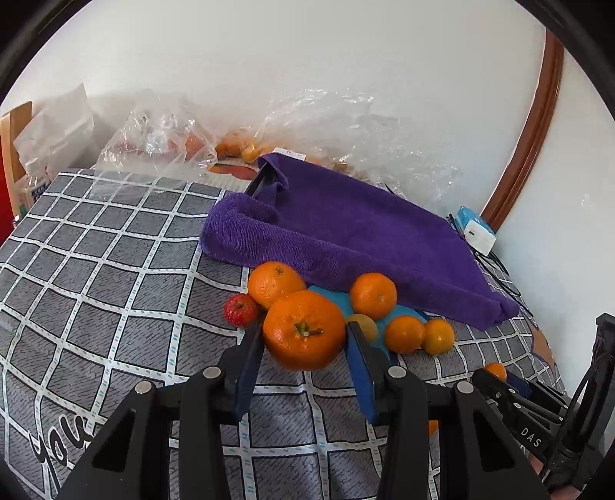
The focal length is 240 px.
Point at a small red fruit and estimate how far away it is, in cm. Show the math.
Position in the image: (240, 309)
Edges: (224, 318), (256, 302)
Apparent size = √((256 − 224)² + (318 − 302)²) = 36 px
Physical size ≈ 2.3 cm
Depth = focal length × physical size ÷ apparent size = 240 × 2.3 ÷ 36 = 15.3 cm
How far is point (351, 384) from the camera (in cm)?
14.2
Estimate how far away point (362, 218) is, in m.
0.326
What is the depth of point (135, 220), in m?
0.184
